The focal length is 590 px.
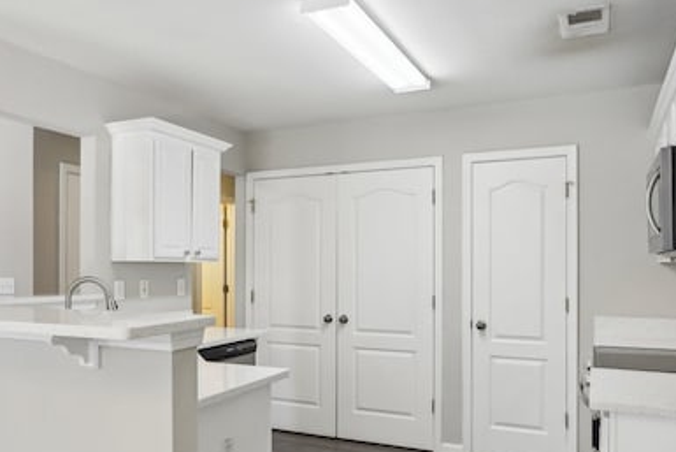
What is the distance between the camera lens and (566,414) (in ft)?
12.7

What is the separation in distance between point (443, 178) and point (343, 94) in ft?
3.23

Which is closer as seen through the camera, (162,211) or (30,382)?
(30,382)

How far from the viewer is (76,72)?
335 cm

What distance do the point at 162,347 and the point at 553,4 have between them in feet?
7.25

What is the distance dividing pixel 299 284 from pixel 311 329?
1.27 feet

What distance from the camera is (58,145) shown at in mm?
4841

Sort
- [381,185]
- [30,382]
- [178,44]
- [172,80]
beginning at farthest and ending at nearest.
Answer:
[381,185] > [172,80] > [178,44] > [30,382]

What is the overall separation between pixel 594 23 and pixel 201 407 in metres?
2.37

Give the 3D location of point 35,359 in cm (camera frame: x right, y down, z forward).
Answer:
(-100, 44, 188)

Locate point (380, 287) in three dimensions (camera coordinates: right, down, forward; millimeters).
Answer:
(320, 478, 4500)

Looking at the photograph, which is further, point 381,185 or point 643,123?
point 381,185

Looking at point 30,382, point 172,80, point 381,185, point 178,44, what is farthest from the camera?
point 381,185

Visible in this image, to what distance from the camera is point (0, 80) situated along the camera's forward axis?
2900 mm

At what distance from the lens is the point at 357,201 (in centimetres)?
462

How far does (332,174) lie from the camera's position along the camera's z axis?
472 centimetres

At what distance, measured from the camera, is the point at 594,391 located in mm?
1976

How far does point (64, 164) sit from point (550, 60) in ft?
12.5

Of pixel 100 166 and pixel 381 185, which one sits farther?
pixel 381 185

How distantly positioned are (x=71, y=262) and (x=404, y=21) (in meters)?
3.55

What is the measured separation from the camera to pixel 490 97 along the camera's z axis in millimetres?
4081

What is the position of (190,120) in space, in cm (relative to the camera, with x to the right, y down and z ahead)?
(-109, -77, 436)

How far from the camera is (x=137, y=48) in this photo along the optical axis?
308 centimetres
